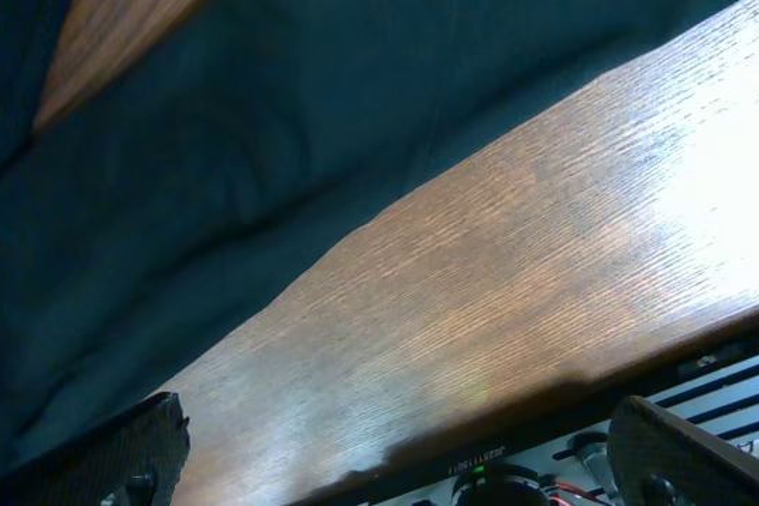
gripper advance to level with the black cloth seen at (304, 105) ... 0.172 metres.
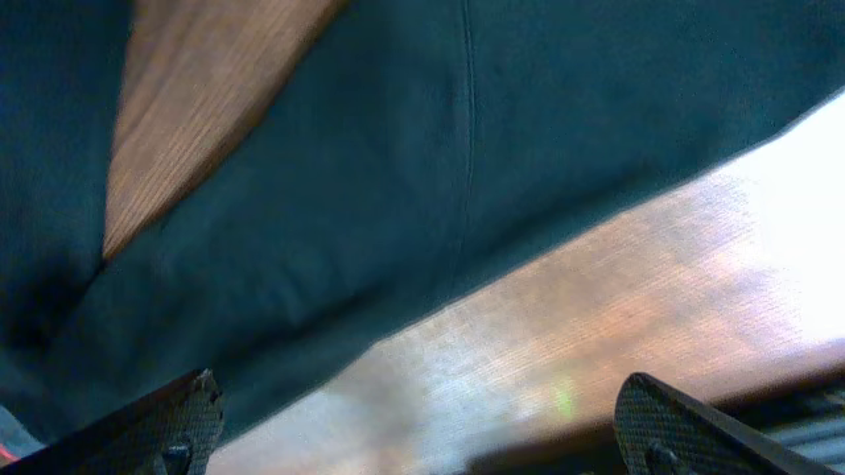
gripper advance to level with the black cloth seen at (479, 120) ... 0.112 metres.
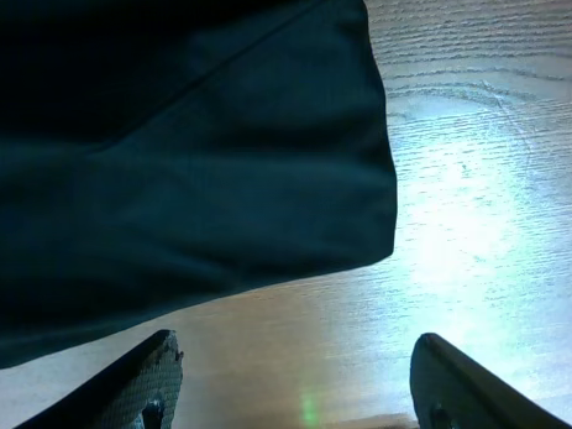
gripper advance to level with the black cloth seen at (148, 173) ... 0.114 metres.
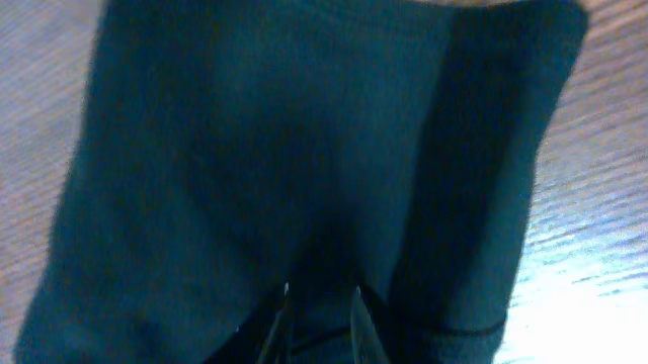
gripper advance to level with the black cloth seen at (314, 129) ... 0.020 metres.
